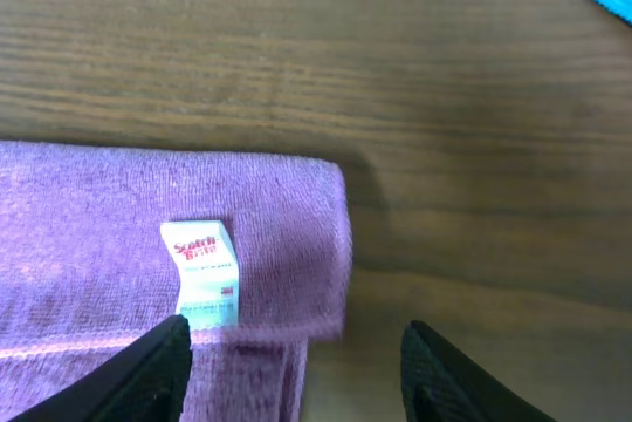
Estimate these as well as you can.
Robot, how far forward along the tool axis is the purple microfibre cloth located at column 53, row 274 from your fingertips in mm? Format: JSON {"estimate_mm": 37}
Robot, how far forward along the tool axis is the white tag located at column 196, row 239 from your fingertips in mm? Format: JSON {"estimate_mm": 33}
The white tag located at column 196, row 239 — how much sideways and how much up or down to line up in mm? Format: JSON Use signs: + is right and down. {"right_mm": -31, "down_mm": -13}
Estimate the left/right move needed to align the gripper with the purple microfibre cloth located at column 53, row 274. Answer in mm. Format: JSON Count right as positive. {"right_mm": -84}
